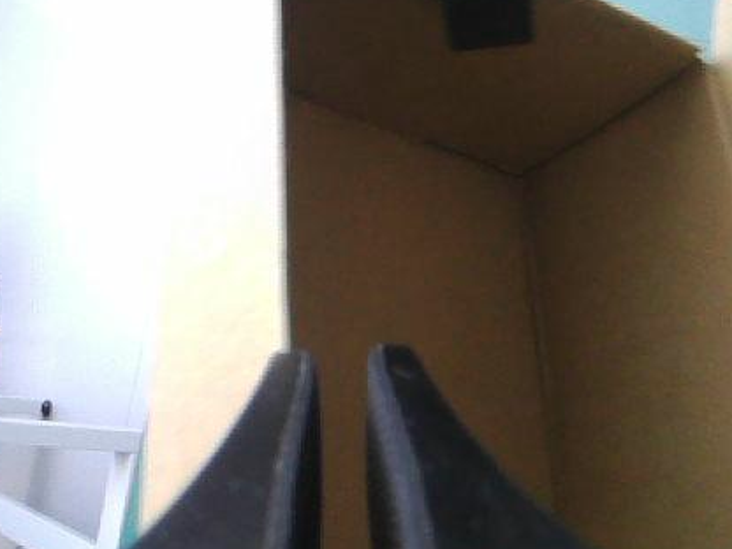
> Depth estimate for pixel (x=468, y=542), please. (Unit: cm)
7.5 centimeters
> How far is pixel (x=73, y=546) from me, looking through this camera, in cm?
264.5 centimeters
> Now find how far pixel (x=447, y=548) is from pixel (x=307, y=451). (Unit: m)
0.027 meters
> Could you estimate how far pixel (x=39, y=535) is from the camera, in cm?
280.9 centimeters
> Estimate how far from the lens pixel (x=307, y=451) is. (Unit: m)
0.098 meters
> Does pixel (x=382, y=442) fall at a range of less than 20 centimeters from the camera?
yes
